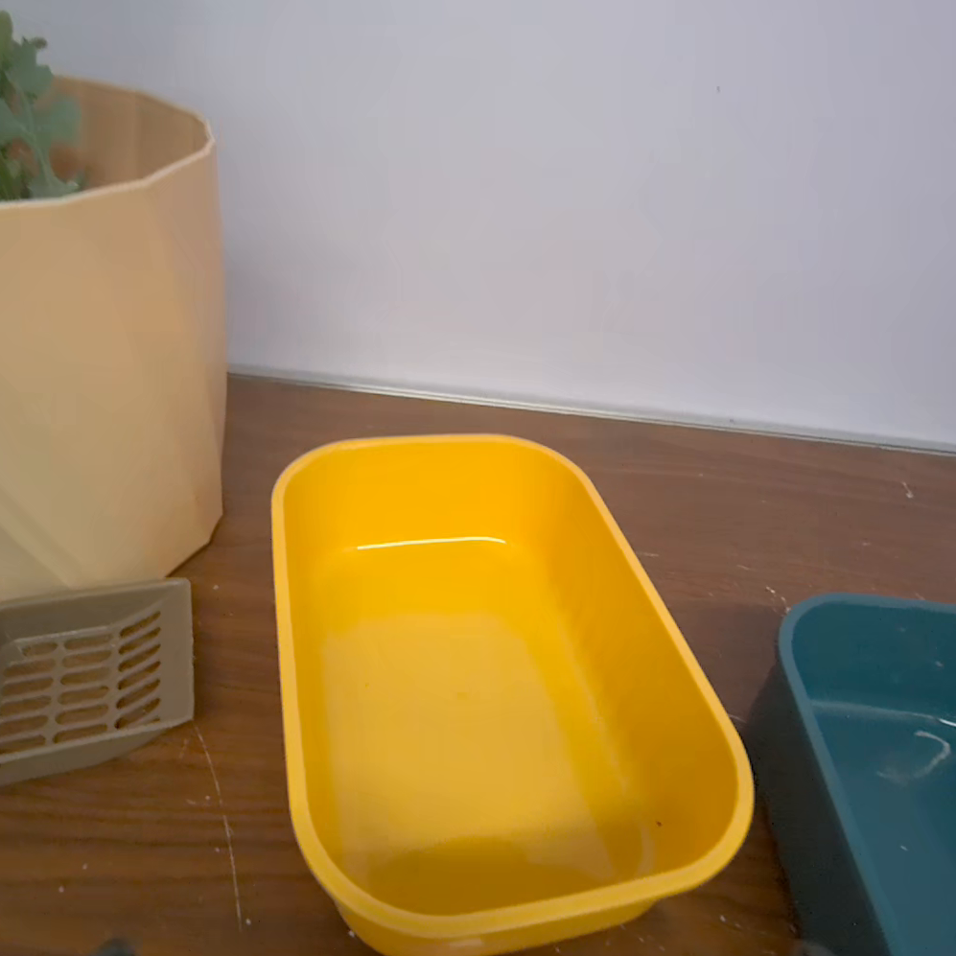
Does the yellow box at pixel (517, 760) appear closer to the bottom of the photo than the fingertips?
No.
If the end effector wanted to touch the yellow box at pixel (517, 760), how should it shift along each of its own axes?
3.2 centimetres right; 12.1 centimetres down; 16.3 centimetres forward.
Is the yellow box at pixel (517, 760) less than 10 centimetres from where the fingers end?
No.
